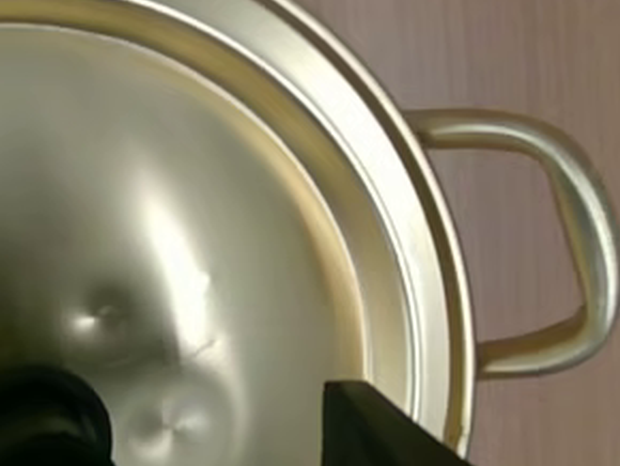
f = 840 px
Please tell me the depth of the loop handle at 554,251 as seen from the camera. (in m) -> 0.268
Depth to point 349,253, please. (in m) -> 0.156
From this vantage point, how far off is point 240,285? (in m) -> 0.152
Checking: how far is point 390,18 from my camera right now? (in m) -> 0.234
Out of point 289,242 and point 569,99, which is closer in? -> point 289,242
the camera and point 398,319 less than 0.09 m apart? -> no
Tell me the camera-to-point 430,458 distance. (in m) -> 0.098
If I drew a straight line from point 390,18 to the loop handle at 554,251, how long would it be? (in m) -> 0.091
